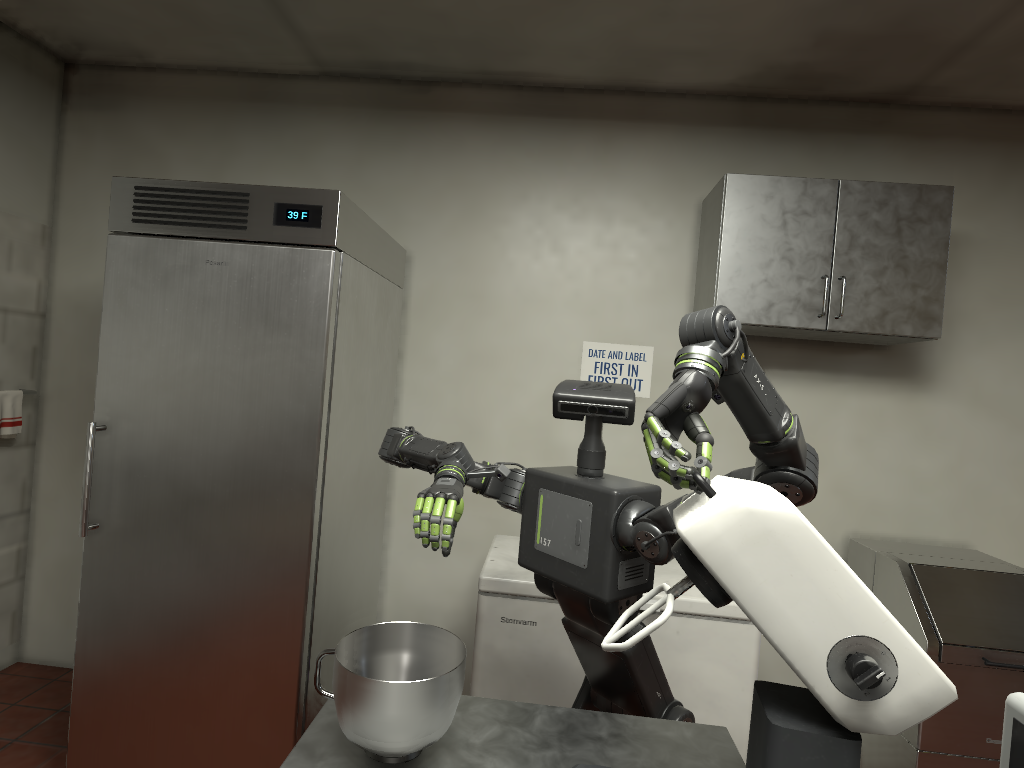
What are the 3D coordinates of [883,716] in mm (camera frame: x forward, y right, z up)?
(613, 388, -347)

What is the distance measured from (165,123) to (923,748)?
3.794 meters

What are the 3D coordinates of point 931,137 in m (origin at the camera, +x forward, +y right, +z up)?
(2.417, 1.729, 1.016)

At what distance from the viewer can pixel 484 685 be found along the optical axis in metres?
1.873

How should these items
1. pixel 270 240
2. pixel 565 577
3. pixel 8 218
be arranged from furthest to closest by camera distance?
pixel 8 218, pixel 270 240, pixel 565 577

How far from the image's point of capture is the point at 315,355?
5.723 ft

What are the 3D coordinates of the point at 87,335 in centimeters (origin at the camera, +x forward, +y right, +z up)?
(266.8, -193.1, 22.1)

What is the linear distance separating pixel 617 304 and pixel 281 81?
1787 mm

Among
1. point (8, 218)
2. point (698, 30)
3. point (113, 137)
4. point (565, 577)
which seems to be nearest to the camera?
point (565, 577)

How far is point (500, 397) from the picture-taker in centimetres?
254.0

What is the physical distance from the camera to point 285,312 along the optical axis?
68.91 inches

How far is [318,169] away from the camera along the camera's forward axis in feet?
8.511

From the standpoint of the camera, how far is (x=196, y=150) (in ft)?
8.636

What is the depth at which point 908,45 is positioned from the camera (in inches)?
80.13

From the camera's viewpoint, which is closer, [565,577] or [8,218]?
[565,577]

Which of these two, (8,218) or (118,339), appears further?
(8,218)

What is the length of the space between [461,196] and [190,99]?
1.311 metres

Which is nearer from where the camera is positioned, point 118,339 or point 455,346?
point 118,339

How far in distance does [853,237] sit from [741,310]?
471mm

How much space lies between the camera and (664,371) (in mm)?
2492

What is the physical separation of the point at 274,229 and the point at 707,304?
5.089 feet

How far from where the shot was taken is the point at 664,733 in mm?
999

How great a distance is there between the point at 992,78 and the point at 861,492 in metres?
1.647
